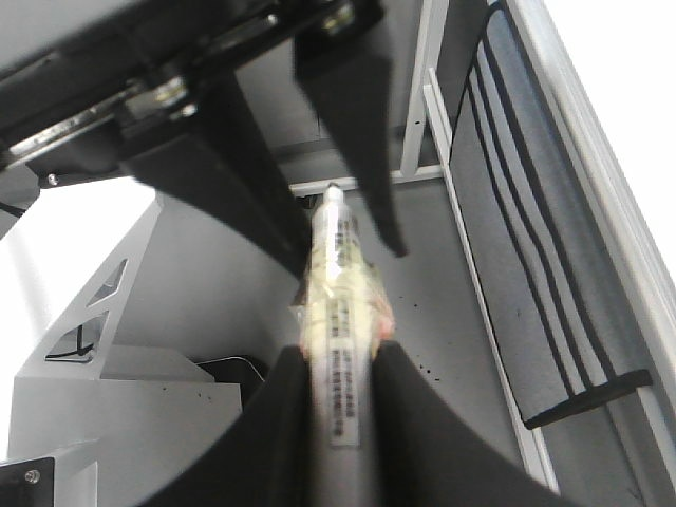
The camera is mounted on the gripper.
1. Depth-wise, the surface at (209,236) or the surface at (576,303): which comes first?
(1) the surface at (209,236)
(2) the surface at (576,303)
2
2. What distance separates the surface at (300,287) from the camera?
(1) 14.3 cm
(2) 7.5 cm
1
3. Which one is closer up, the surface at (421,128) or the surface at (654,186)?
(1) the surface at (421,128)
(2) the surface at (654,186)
2
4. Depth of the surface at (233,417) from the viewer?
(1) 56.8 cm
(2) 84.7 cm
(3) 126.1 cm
2
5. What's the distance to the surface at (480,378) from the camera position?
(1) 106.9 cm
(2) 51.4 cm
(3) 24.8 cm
1
